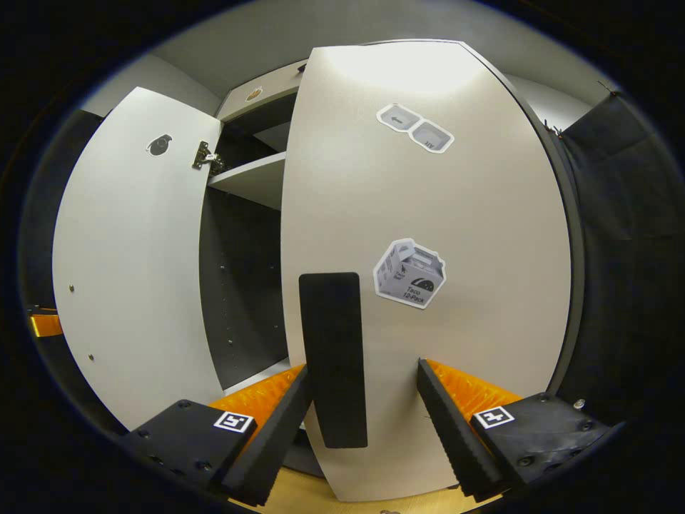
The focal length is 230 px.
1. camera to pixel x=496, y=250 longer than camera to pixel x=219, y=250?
no
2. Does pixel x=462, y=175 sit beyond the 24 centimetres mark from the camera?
no
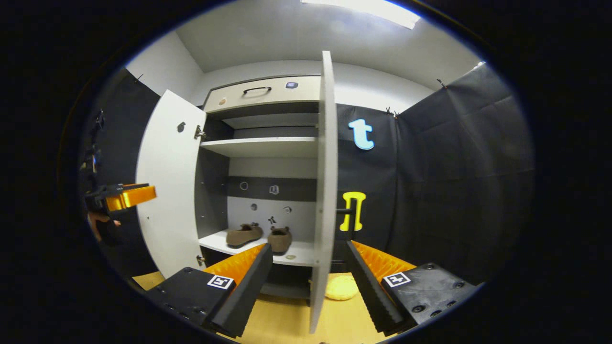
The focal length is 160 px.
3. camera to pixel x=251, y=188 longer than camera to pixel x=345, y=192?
no
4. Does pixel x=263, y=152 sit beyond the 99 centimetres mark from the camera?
no
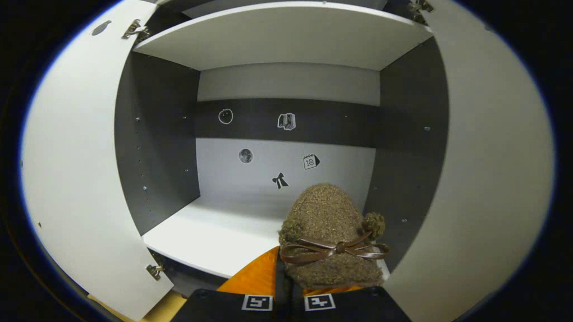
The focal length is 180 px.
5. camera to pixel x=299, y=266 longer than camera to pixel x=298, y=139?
no
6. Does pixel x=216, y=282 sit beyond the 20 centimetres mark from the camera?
yes
